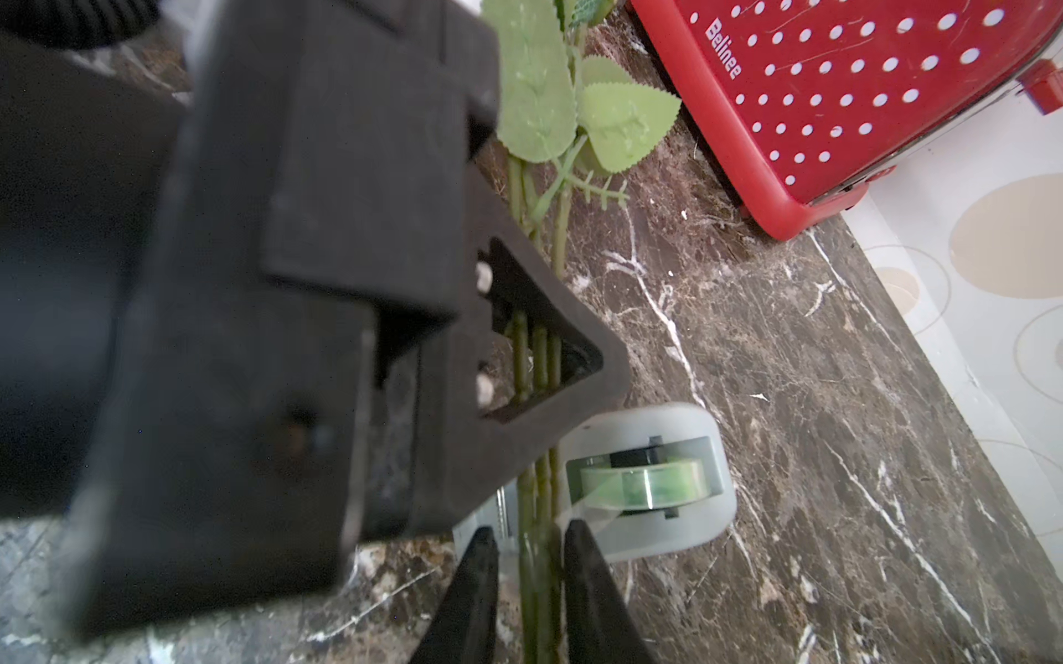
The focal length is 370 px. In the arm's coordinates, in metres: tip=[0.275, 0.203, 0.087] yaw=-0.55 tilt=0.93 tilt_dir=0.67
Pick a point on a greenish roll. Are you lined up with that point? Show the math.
Greenish roll: at (666, 485)
Where the gripper would land if it went straight down: (531, 542)
Error right in the picture ≈ 0.061 m
Error up in the picture ≈ 0.014 m
Picture right, in the arm's axes = (cos(yaw), sin(yaw)) = (cos(-0.55), sin(-0.55)) = (0.853, -0.523)
Picture up, in the arm's axes = (-sin(yaw), cos(yaw)) = (0.523, 0.853)
Move = error right × picture right + error up × picture up = 0.061 × (0.853, -0.523) + 0.014 × (0.523, 0.853) = (0.059, -0.020) m
New position = tip + move = (0.275, 0.203) + (0.059, -0.020) = (0.334, 0.183) m
Distance to move = √(0.059² + (-0.020)²) = 0.062 m
Lined up (within 0.02 m)? 0.062 ≥ 0.02, so no
